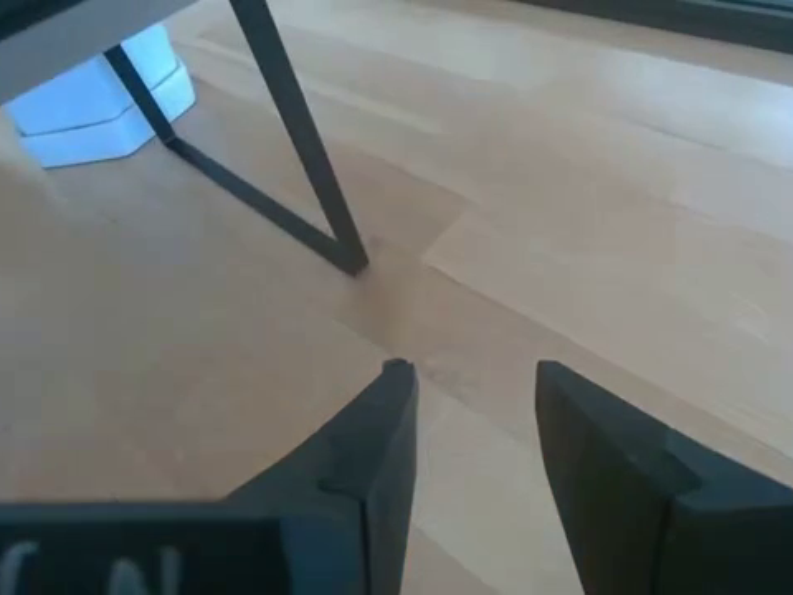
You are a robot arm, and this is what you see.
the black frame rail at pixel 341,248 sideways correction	5.4 centimetres to the left.
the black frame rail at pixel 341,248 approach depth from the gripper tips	14.7 centimetres.
